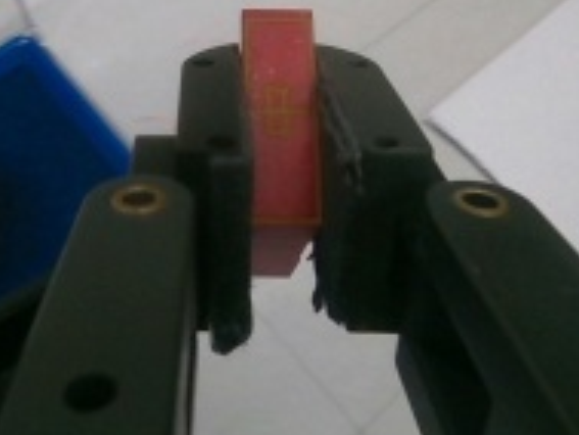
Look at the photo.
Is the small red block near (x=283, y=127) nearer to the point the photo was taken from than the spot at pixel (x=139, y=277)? No
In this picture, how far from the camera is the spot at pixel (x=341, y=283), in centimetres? Roughly 9.3 cm
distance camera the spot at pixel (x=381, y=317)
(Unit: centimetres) Roughly 9.5 cm
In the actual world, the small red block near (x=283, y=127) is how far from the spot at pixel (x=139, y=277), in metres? Roughly 0.047 m
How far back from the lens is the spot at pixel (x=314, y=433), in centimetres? Roughly 19.0 cm
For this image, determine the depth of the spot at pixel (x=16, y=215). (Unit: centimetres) Roughly 18.3 cm
